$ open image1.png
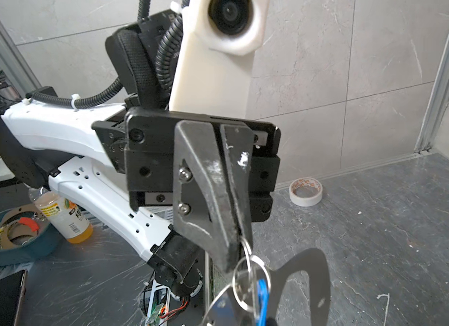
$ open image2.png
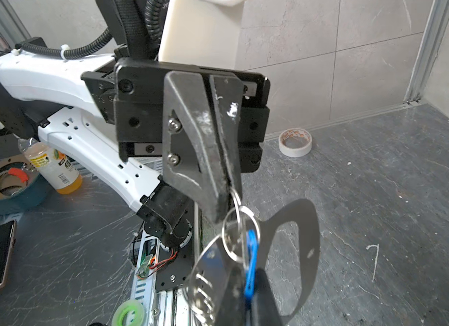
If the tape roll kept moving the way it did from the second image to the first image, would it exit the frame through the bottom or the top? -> The bottom
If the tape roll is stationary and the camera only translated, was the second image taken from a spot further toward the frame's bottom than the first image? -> Yes
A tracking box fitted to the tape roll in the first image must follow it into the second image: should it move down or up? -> Up
